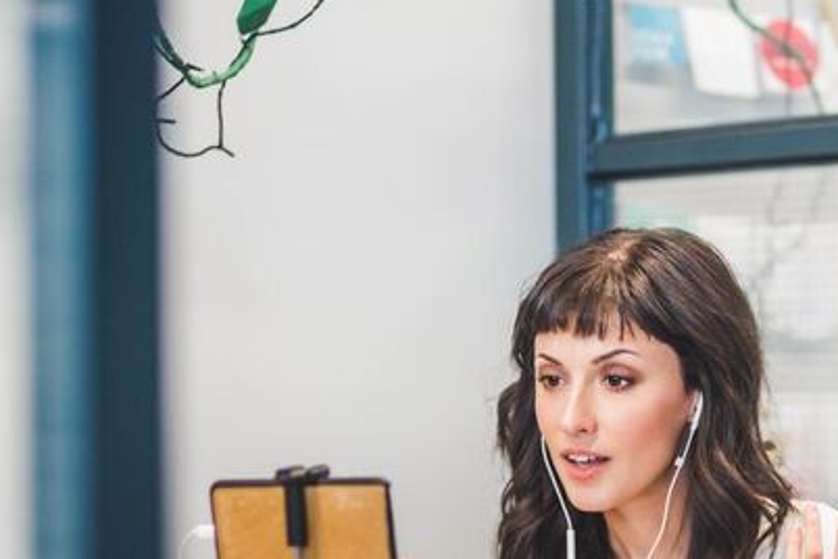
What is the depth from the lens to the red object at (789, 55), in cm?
302.3
